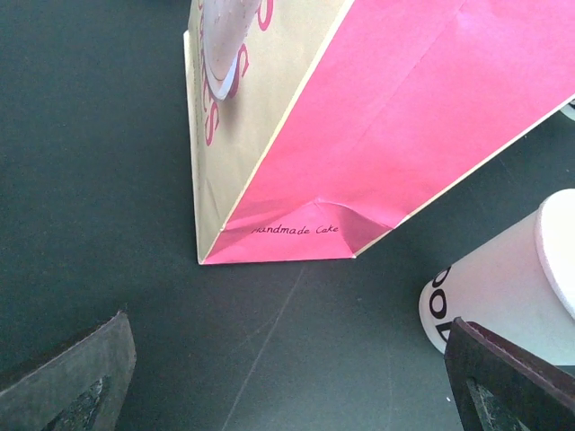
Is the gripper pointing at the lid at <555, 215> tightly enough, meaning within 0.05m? no
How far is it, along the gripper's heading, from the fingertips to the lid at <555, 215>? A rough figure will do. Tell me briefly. 0.08m in the pointing direction.
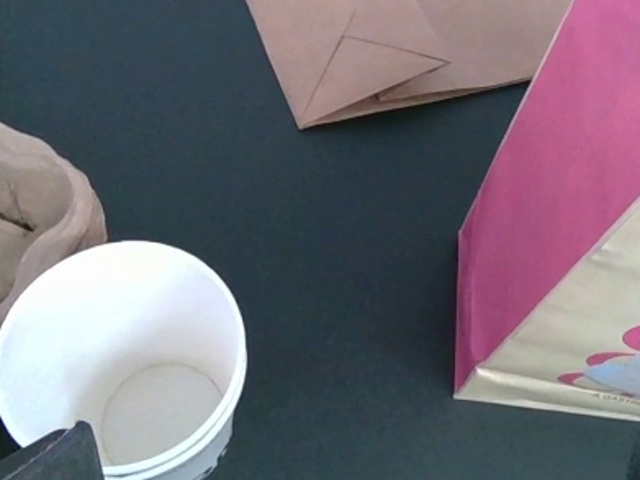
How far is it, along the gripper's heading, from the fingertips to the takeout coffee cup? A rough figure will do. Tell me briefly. 0.18m in the pointing direction.
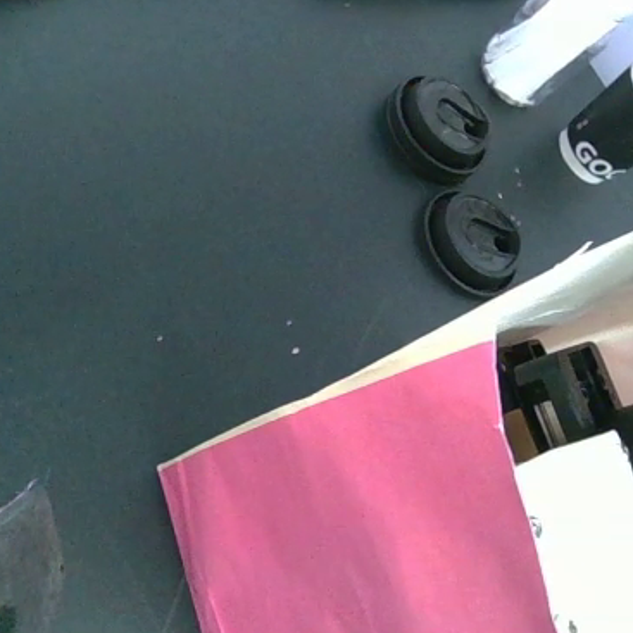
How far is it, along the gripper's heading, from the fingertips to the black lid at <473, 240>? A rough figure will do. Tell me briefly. 0.39m in the pointing direction.
